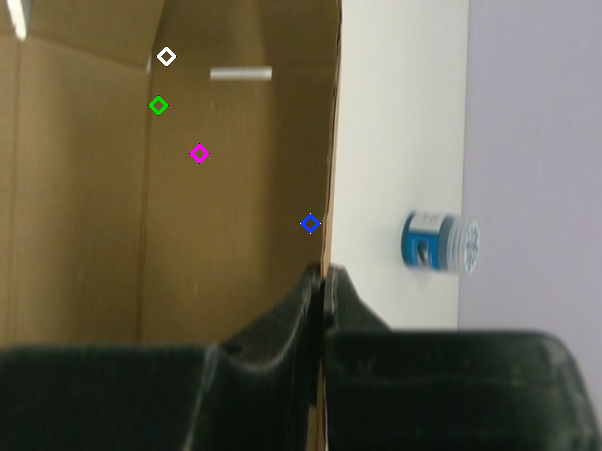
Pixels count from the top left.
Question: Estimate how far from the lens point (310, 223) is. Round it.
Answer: 0.18 m

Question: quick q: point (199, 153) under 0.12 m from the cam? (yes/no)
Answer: No

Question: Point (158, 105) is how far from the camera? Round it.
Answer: 0.20 m

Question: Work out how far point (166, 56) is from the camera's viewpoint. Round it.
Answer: 0.20 m

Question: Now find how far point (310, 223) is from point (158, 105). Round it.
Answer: 0.10 m

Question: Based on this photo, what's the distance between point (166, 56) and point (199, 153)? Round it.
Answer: 0.05 m

